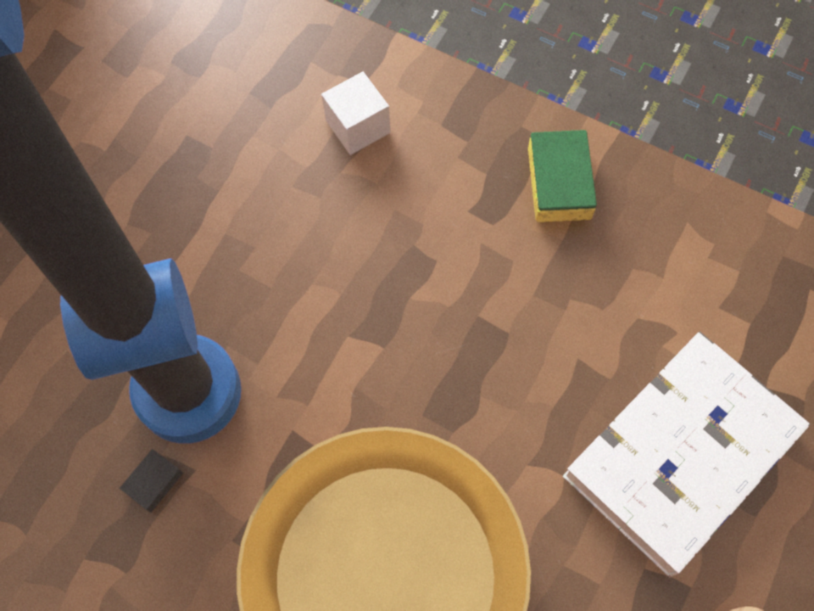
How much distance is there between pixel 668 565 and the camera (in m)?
0.802

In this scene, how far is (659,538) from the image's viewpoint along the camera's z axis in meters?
0.798

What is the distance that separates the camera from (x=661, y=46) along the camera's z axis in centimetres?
215.5

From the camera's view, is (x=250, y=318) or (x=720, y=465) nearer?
(x=720, y=465)

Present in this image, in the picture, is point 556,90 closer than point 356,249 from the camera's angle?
No

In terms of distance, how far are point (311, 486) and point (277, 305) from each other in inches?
7.17

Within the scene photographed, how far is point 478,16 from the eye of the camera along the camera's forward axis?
2.195 m

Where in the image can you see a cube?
(356, 113)

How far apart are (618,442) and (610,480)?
1.36 inches

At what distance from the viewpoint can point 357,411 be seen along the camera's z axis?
87.7 cm

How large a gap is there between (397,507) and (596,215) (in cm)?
34.8

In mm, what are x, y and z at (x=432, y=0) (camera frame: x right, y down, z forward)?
(58, -707, 2214)

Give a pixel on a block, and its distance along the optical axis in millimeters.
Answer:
[151,480], 840 millimeters

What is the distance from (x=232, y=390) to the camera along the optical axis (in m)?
0.853

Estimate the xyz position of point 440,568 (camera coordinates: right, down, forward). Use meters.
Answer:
(0.029, 0.225, 0.819)

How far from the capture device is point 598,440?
83.0 centimetres

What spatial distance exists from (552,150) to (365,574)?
1.444ft

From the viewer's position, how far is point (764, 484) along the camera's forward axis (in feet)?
2.774

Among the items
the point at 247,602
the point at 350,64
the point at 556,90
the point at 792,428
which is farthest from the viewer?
the point at 556,90
